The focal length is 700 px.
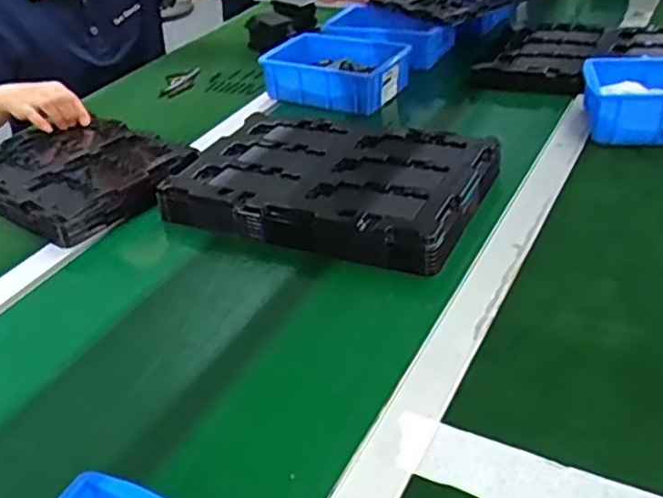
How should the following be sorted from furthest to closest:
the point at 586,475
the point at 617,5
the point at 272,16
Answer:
the point at 617,5 > the point at 272,16 > the point at 586,475

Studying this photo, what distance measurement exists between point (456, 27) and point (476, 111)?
0.728ft

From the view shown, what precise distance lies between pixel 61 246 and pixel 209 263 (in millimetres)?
179

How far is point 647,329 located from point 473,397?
185 millimetres

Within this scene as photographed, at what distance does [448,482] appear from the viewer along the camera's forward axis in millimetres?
494

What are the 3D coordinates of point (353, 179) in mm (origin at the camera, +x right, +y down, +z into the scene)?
(25, -80, 809)

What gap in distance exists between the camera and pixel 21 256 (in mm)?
786

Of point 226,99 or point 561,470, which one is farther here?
point 226,99

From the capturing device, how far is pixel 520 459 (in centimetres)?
50.8

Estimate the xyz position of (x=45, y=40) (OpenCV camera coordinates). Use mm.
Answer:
(-541, -393, 1296)

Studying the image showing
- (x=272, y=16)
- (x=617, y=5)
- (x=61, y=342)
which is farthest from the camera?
(x=617, y=5)

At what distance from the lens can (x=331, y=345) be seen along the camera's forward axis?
26.84 inches

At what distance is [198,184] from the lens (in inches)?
32.14

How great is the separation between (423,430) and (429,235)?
0.22 meters

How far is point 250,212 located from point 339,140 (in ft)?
0.64

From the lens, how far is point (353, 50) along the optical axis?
4.073 feet

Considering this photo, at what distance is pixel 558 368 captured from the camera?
1.934ft

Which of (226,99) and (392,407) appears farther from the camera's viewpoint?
(226,99)

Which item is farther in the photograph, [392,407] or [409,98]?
[409,98]

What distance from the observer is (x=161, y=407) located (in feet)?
1.92

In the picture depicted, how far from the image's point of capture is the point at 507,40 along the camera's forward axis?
1.42 m

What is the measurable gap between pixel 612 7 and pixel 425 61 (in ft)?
4.42

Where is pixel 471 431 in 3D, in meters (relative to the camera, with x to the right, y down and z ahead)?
(0.103, 0.135, 0.529)
